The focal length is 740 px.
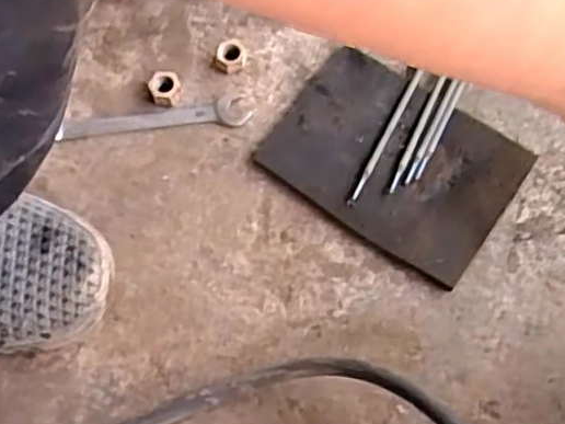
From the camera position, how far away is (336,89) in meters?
0.556

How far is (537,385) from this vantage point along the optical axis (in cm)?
48.8

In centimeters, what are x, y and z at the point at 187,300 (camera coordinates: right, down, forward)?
(-6.5, 6.1, 51.7)

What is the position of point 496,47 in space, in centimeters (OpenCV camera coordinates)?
(3.2, -2.4, 10.9)

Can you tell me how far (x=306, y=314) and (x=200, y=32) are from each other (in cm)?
23.4

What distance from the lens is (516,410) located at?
1.583ft

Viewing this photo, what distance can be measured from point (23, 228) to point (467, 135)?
1.024ft

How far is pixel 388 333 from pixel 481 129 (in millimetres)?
166

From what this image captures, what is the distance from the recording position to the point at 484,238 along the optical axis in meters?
0.515

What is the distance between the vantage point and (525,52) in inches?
4.36

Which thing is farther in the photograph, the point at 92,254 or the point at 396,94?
the point at 396,94

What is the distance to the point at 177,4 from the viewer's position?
586 millimetres

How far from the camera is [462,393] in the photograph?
0.489m

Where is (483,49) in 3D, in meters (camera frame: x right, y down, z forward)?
(0.030, -0.024, 0.109)

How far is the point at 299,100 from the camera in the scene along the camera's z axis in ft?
1.838

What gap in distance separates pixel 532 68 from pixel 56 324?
40.9 cm

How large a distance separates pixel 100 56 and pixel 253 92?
0.120 metres

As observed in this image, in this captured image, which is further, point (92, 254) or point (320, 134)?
point (320, 134)

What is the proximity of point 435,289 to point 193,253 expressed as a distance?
17.1 centimetres

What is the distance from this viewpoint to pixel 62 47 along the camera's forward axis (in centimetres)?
18.7

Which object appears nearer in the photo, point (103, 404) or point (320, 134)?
point (103, 404)
